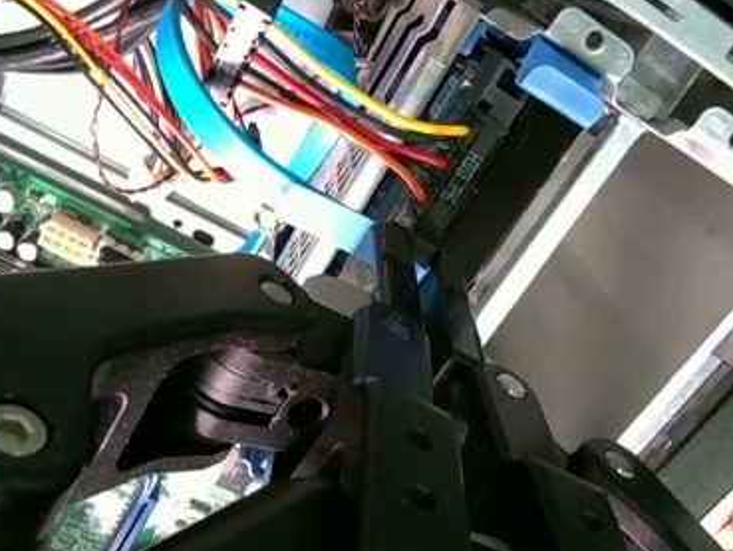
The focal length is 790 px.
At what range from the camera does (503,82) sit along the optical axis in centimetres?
15.5

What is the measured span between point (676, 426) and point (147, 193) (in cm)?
20.8

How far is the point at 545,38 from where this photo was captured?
0.487 feet

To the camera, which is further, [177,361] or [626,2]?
[626,2]

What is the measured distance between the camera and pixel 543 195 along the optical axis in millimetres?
165

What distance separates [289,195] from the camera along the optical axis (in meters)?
0.157

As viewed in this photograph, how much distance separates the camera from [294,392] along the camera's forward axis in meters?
0.112

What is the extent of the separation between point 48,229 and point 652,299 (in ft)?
0.696

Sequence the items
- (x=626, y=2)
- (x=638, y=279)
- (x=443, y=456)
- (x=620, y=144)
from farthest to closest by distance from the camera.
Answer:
(x=638, y=279) > (x=620, y=144) > (x=626, y=2) > (x=443, y=456)

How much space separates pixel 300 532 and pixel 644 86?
0.114 m

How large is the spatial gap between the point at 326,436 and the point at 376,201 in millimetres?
79

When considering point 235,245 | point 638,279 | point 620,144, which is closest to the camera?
point 620,144

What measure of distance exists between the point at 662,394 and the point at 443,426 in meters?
0.090

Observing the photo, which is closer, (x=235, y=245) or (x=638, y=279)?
(x=638, y=279)

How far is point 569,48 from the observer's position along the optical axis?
0.148m

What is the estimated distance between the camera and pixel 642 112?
157 millimetres

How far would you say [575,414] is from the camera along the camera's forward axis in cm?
23.3

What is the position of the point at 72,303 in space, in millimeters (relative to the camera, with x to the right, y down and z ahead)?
(-33, 3, 88)

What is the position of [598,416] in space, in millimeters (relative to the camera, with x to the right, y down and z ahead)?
(66, 40, 222)

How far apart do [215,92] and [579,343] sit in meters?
0.154

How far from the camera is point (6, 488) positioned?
64 mm

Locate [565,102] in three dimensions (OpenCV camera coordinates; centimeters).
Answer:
(3.7, -3.2, 14.9)
